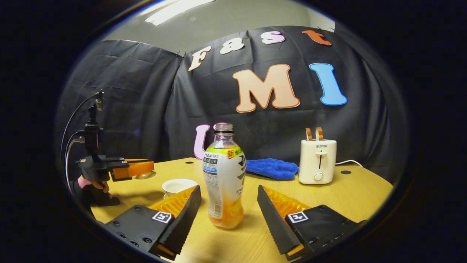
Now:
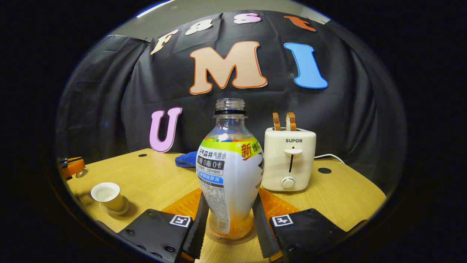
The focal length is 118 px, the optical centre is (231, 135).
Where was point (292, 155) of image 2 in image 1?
[320, 156]
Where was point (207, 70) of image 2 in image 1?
[250, 91]
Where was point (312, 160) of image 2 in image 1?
[334, 161]
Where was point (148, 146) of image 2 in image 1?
[193, 155]
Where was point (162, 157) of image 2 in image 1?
hidden
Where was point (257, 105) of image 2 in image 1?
[292, 122]
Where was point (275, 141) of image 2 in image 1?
[308, 147]
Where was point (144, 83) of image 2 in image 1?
[187, 98]
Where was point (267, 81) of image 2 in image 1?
[300, 102]
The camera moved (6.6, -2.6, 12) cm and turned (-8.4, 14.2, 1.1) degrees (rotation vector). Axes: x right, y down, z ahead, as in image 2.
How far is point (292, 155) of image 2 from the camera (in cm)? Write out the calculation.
Same point in image 1: (320, 156)
Lens distortion: too large to triangulate
Depth ≈ 22.6 cm
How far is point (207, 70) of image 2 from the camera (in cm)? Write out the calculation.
Same point in image 1: (250, 91)
Lens distortion: too large to triangulate
Depth ≈ 51.3 cm
